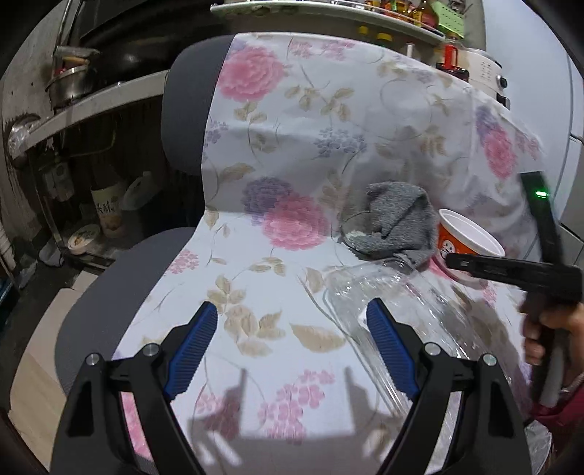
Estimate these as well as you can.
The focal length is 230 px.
Depth-wise, the spot at pixel (116, 159) exceeds the spot at pixel (440, 352) by 711 mm.
Along the camera's viewing axis, the orange bowl at (460, 243) is 262 mm out.
The bottle at (108, 210) appears at a camera distance of 743 mm.
The distance separating the orange bowl at (460, 243) and the bottle at (108, 210) is roughly 1175 mm.
The z-distance from the camera to the spot at pixel (98, 234) is 807 mm.
Measured in 3D, the distance from the spot at pixel (116, 159) to the spot at pixel (440, 352) is 1229 mm.
The camera sees the spot at pixel (144, 113) at a depth of 666 mm.
The extra depth of the spot at pixel (379, 260) over the spot at pixel (183, 363) is 239 mm.
